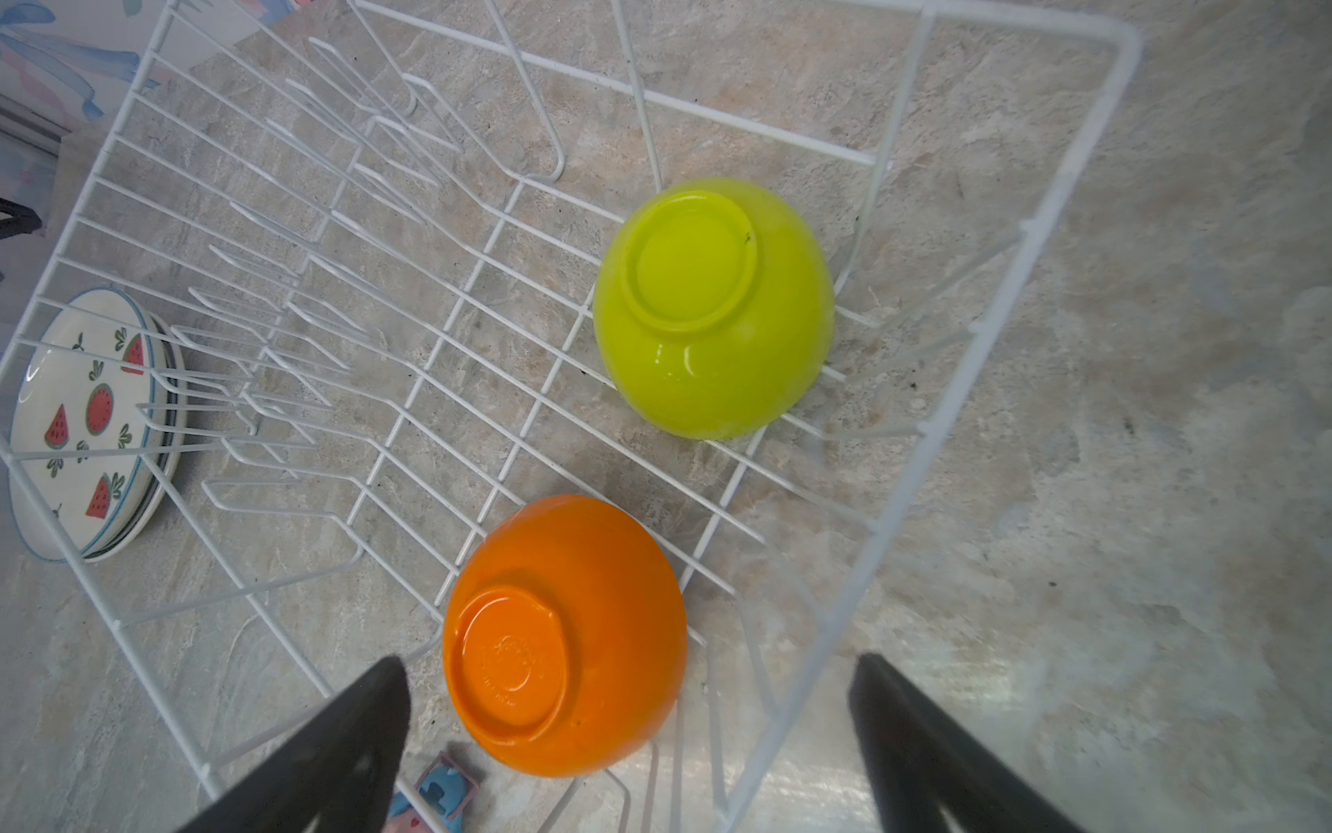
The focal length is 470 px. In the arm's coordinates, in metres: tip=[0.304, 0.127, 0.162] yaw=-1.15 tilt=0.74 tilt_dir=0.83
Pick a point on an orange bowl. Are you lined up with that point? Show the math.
Orange bowl: at (566, 640)
Going straight down, the gripper lands at: (722, 589)
Offset right in the image ≈ -0.049 m
Offset up in the image ≈ -0.011 m
Image right, in the arm's axes = (cos(yaw), sin(yaw)) = (cos(-1.15), sin(-1.15)) = (0.408, -0.913)
Image up, in the arm's axes = (-sin(yaw), cos(yaw)) = (0.913, 0.408)
Move = offset right × image right + offset up × image up = -0.049 × (0.408, -0.913) + (-0.011) × (0.913, 0.408) = (-0.030, 0.040) m
New position = tip + move = (0.304, 0.127) + (-0.030, 0.040) = (0.274, 0.167) m
Length of the move = √((-0.030)² + 0.040²) = 0.050 m
Lined up (within 0.02 m)? 0.050 ≥ 0.02, so no
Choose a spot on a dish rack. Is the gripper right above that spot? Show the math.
Dish rack: at (354, 212)
Going straight down, the gripper lands at: (722, 589)
Offset right in the image ≈ -0.275 m
Offset up in the image ≈ 0.250 m
Image right, in the arm's axes = (cos(yaw), sin(yaw)) = (cos(-1.15), sin(-1.15)) = (0.408, -0.913)
Image up, in the arm's axes = (-sin(yaw), cos(yaw)) = (0.913, 0.408)
Move = offset right × image right + offset up × image up = -0.275 × (0.408, -0.913) + 0.250 × (0.913, 0.408) = (0.116, 0.353) m
New position = tip + move = (0.304, 0.127) + (0.116, 0.353) = (0.420, 0.480) m
Length of the move = √(0.116² + 0.353²) = 0.372 m
Lined up (within 0.02 m)? 0.372 ≥ 0.02, so no
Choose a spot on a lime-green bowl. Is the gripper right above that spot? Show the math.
Lime-green bowl: at (714, 284)
Going straight down, the gripper lands at: (722, 589)
Offset right in the image ≈ 0.012 m
Offset up in the image ≈ 0.108 m
Image right, in the arm's axes = (cos(yaw), sin(yaw)) = (cos(-1.15), sin(-1.15)) = (0.408, -0.913)
Image up, in the arm's axes = (-sin(yaw), cos(yaw)) = (0.913, 0.408)
Move = offset right × image right + offset up × image up = 0.012 × (0.408, -0.913) + 0.108 × (0.913, 0.408) = (0.103, 0.033) m
New position = tip + move = (0.304, 0.127) + (0.103, 0.033) = (0.407, 0.160) m
Length of the move = √(0.103² + 0.033²) = 0.108 m
Lined up (within 0.02 m)? 0.108 ≥ 0.02, so no
